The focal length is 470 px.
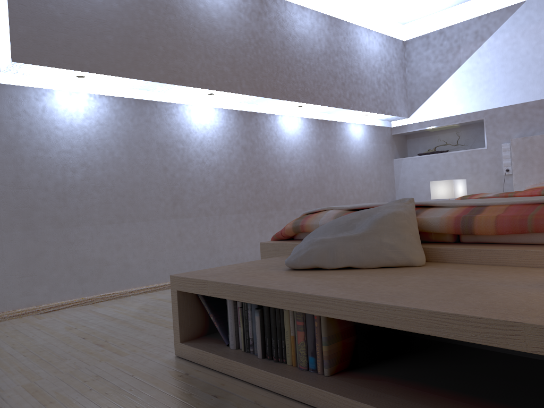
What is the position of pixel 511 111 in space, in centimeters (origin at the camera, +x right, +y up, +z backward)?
(219, 85, -432)

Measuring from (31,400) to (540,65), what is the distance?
4477mm

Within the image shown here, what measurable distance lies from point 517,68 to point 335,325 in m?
3.89

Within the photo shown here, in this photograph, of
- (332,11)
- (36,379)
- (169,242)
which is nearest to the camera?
(36,379)

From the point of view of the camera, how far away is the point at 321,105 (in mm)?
4119

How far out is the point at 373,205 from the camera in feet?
7.01

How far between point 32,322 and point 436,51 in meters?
4.35

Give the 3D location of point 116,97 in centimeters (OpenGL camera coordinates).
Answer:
(-101, 70, -308)

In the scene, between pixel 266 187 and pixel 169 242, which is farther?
pixel 266 187

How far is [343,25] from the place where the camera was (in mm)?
4379

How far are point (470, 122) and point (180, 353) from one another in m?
4.06

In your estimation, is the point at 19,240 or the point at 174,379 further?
the point at 19,240

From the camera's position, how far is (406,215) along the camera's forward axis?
1.72m

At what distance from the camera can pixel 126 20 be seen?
9.53 ft

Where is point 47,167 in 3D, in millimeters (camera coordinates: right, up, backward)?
(-1322, 217, -2769)

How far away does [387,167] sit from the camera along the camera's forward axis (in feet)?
16.9

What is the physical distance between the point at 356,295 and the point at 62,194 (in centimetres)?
221

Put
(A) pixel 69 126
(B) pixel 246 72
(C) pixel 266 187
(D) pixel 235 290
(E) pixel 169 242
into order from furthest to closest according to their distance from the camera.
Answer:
(C) pixel 266 187 > (B) pixel 246 72 > (E) pixel 169 242 > (A) pixel 69 126 > (D) pixel 235 290

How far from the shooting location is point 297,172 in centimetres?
420

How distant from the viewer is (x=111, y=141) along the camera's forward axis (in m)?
3.04

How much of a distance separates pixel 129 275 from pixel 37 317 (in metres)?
0.62

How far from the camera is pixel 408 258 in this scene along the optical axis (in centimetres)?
159

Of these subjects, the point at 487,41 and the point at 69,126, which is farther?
the point at 487,41
